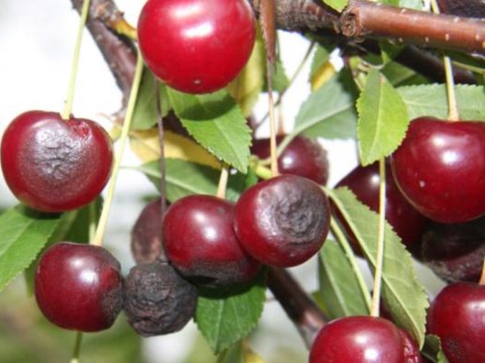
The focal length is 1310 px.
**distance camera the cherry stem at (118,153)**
Close to 242 mm.

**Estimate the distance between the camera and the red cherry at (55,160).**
It's 232 mm away.

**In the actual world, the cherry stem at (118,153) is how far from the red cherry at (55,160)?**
15 mm or so.

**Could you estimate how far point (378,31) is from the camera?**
Looks like 223 mm.

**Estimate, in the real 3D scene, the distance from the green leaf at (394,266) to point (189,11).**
Close to 59 mm.

